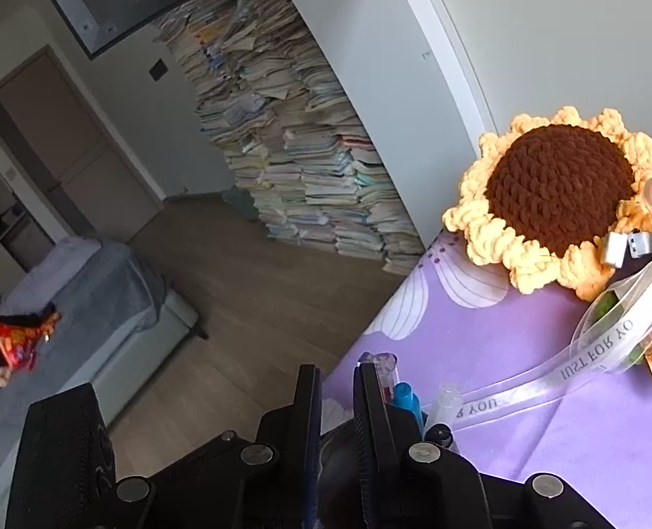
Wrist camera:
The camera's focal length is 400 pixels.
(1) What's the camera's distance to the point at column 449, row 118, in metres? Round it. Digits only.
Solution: 0.64
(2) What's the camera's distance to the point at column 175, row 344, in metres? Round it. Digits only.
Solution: 1.43
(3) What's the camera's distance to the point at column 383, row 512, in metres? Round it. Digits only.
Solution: 0.07
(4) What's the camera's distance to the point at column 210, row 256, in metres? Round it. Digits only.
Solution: 2.10
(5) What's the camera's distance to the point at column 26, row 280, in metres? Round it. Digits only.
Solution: 1.70
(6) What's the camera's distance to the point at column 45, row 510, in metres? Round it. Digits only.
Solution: 0.07
